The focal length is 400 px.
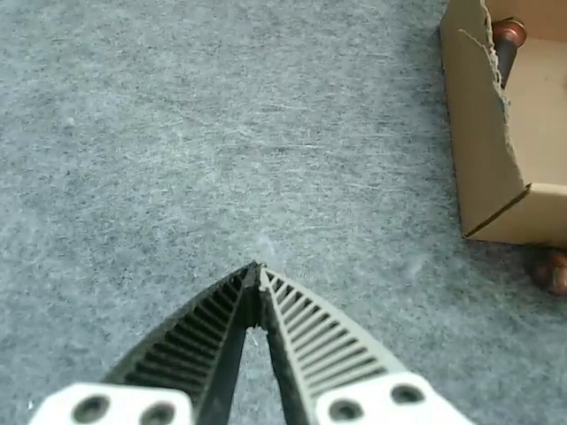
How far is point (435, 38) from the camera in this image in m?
0.254

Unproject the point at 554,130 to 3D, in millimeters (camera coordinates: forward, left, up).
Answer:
(226, -152, 46)

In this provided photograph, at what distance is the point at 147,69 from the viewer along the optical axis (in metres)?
0.233

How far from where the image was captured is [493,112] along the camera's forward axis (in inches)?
6.85

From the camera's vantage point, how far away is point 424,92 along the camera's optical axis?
0.234 meters

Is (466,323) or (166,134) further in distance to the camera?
(166,134)

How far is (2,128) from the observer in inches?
8.32

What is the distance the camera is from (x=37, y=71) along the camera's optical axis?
229 millimetres

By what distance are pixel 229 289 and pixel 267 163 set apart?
10.5cm

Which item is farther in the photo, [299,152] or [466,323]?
[299,152]

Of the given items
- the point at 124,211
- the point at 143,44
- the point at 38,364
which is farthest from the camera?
the point at 143,44

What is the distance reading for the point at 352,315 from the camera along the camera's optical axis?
0.580 ft

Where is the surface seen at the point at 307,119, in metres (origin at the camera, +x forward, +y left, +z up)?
(0.222, -0.013, 0.051)

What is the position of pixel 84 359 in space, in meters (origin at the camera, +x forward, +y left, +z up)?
(0.164, 0.082, -0.060)

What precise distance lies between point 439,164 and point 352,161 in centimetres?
4.7

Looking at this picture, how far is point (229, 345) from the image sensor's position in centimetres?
10.0

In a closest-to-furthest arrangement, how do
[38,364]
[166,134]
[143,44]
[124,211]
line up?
1. [38,364]
2. [124,211]
3. [166,134]
4. [143,44]

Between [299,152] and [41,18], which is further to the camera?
[41,18]

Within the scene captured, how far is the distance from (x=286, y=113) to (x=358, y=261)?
92 mm

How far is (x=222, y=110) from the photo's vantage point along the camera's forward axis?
0.223 m

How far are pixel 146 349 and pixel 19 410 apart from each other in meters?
0.108

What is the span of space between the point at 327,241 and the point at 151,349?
0.115m

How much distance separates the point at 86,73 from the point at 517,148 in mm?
245
